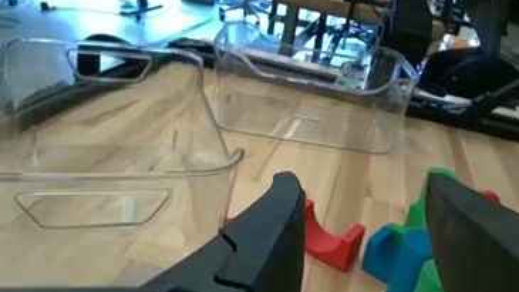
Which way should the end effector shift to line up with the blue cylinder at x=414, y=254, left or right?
right
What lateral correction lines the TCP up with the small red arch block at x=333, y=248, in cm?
left by 0.3
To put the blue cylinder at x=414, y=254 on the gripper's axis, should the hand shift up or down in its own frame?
down
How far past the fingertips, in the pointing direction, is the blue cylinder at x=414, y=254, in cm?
17.4
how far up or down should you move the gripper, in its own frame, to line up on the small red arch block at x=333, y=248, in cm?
down by 16.7
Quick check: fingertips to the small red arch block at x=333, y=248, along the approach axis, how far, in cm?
21.4
